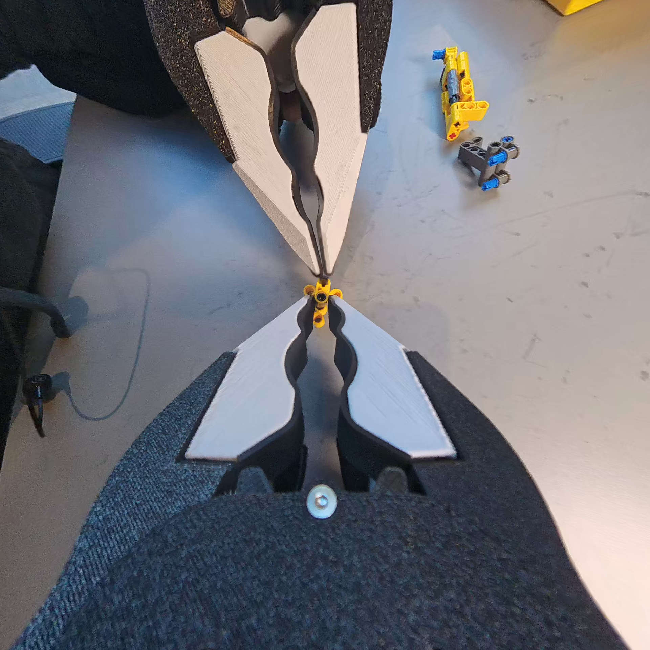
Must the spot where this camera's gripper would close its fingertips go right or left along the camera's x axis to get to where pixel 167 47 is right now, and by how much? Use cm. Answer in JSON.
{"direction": "left", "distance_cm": 6.0}

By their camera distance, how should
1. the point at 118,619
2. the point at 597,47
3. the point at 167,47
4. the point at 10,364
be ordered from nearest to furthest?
the point at 118,619 → the point at 167,47 → the point at 10,364 → the point at 597,47

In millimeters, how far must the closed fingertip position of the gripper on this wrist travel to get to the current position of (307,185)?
96

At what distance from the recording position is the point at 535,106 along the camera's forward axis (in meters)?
0.196

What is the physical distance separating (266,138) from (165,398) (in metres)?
0.148

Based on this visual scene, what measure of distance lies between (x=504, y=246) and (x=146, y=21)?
0.304 metres

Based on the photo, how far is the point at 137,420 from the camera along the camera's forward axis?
0.159 metres

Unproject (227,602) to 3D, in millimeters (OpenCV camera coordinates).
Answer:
(-14, 41, 40)

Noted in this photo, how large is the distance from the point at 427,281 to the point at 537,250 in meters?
0.069

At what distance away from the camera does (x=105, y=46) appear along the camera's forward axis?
213 millimetres

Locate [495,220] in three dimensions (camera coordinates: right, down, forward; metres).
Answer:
(0.109, -0.067, 0.175)

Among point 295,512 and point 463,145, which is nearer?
point 295,512

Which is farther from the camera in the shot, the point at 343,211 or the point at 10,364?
the point at 10,364

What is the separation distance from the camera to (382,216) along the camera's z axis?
0.599 feet

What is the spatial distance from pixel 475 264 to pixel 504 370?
65 mm

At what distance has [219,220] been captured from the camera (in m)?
0.193

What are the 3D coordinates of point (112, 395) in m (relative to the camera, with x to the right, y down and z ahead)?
(-0.128, 0.043, 0.164)

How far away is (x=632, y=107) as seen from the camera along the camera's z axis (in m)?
0.188

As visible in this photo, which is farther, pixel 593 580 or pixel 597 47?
pixel 597 47

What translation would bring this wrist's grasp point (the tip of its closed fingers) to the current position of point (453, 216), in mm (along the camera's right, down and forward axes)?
(84, -57, 25)

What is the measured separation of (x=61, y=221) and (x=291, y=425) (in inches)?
9.98

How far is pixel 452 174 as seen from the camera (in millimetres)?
186

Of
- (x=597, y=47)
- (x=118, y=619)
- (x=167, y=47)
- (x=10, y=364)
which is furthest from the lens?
(x=597, y=47)

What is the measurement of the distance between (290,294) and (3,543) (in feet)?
0.673

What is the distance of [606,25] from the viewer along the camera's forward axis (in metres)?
0.210

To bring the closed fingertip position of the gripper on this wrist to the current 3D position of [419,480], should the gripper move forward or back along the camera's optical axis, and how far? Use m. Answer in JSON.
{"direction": "back", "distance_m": 0.093}

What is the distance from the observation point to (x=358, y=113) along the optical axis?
0.376ft
